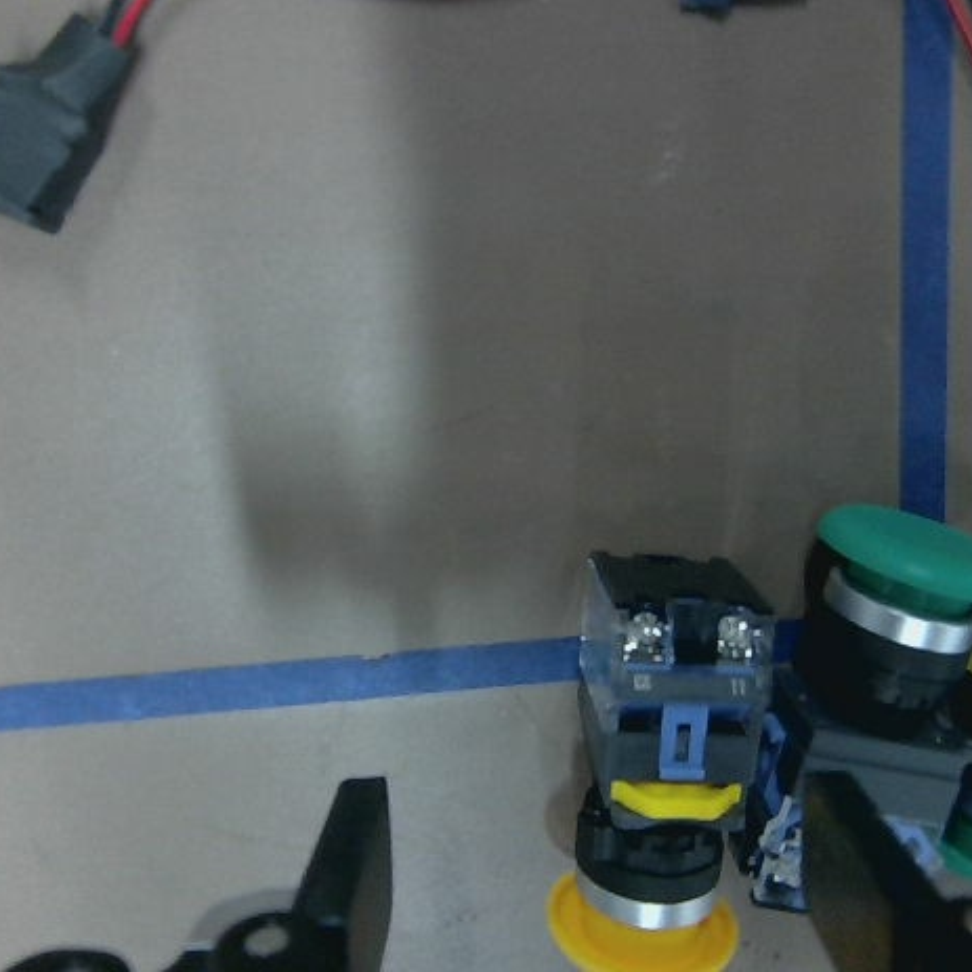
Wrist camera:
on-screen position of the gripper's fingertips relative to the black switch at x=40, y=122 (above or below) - below
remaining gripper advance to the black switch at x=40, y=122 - 18 millimetres
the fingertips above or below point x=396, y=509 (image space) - below
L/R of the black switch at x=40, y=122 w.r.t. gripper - left
